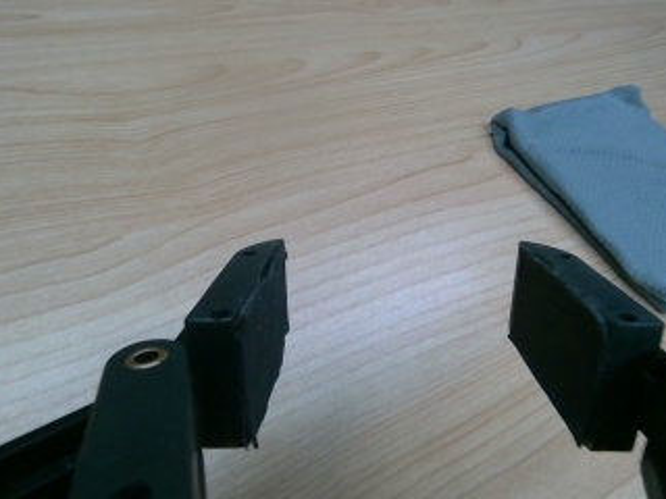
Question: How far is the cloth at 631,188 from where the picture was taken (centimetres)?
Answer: approximately 21.5 cm

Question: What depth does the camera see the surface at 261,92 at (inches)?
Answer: approximately 8.7 in

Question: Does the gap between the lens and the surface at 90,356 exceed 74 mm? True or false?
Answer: true

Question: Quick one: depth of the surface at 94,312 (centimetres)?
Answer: approximately 14.0 cm

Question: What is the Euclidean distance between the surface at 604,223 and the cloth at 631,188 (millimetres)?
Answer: approximately 36 mm

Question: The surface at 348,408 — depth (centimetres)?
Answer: approximately 13.3 cm

